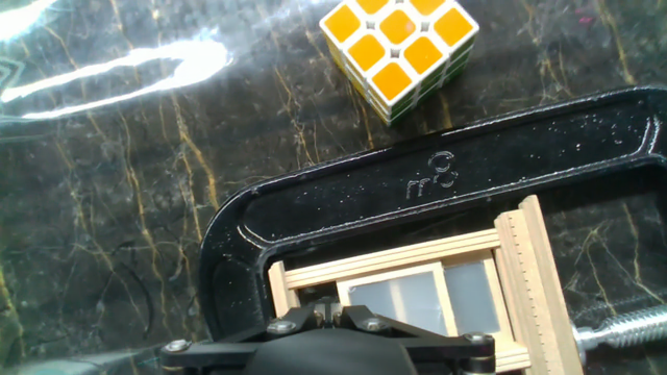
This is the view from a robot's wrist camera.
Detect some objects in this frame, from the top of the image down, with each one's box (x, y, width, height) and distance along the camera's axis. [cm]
Rubik's cube: [320, 0, 158, 124], 21.9 cm
wooden frame: [269, 196, 314, 179], 22.5 cm

